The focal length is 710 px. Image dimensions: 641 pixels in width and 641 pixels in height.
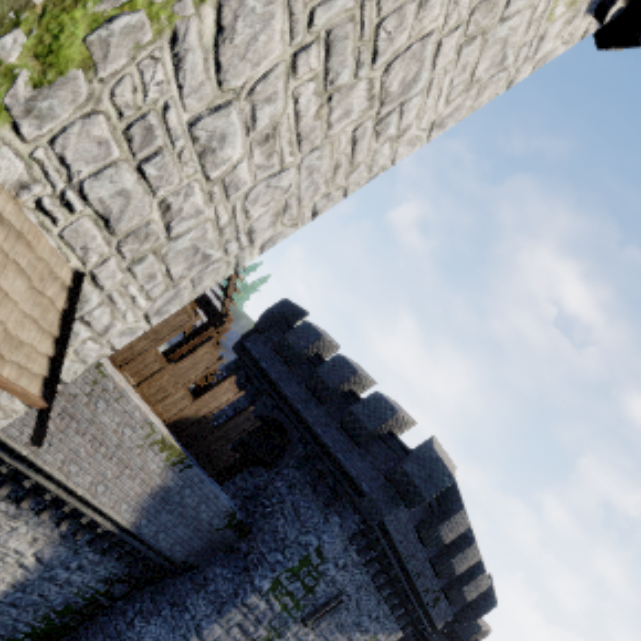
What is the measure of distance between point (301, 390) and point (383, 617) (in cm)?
977

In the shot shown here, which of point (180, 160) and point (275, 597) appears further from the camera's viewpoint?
point (275, 597)

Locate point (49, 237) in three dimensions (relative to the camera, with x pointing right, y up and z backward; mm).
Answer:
(-2744, 832, -6795)

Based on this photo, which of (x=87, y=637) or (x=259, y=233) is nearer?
(x=259, y=233)

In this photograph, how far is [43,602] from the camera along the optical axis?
20274 millimetres

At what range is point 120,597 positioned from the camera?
76.5ft

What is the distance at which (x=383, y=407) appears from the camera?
2550 centimetres

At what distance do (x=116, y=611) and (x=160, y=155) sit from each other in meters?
20.6

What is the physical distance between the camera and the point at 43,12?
4.73 meters

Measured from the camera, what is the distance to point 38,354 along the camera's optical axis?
7441mm

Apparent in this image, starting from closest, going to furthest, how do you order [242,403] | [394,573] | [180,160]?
[180,160] < [394,573] < [242,403]

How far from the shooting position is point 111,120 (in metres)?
6.05

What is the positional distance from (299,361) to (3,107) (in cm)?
2389

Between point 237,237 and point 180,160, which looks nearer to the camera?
point 180,160

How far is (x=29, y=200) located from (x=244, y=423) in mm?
14698

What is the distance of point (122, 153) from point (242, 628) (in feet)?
70.2

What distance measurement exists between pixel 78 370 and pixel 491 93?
733cm

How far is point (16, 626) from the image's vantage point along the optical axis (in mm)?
20354

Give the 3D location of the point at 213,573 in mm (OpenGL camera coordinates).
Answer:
(-3750, -8593, -23501)

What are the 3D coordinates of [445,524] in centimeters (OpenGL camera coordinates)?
(408, -705, -2507)

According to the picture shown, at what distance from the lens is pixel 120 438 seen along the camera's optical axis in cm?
1588

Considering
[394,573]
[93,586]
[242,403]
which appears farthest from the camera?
[242,403]

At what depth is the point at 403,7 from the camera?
766 centimetres
